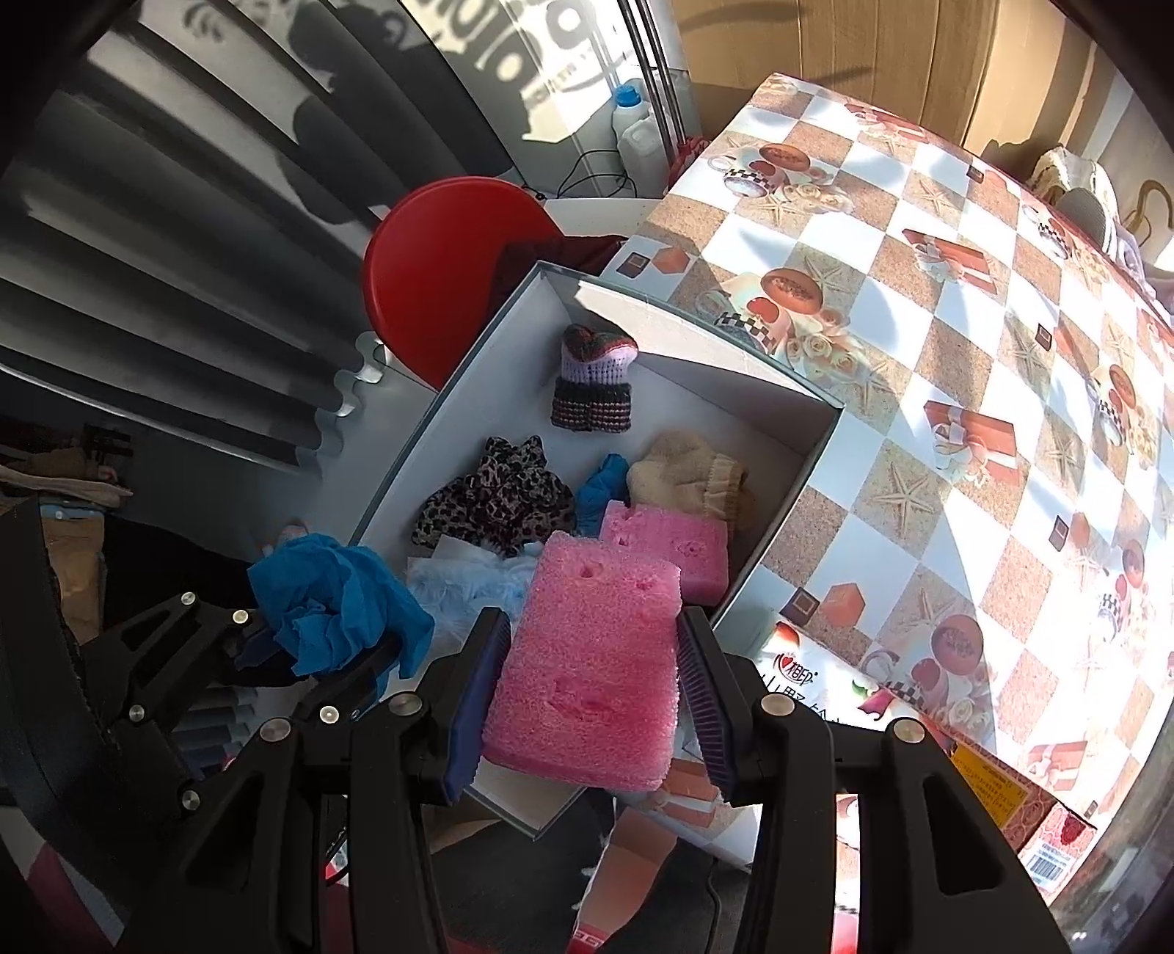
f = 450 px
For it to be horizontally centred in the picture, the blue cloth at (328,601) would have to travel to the right.
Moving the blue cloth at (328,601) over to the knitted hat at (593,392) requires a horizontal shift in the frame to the right.
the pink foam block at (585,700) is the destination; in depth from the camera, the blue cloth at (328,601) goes closer
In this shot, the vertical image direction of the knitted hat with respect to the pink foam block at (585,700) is up.
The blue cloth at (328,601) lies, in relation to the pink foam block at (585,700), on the left side of it in the image.
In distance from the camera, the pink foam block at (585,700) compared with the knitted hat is closer.
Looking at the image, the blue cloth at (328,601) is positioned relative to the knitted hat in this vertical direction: down.
